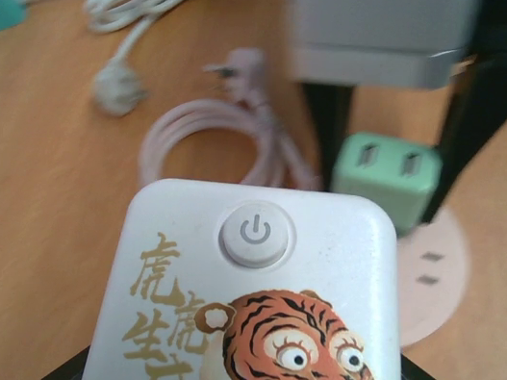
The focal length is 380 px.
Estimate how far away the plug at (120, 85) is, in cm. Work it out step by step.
Real size ≈ 3.7 cm
Opposite edges: (100, 106), (134, 72)
Size in the image = √((134 - 100)² + (106 - 72)²) = 48 px
Distance = focal length · real size / size in the image = 380 · 3.7 / 48 = 29.3 cm
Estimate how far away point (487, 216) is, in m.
0.22
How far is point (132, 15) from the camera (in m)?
0.34
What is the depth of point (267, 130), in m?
0.27
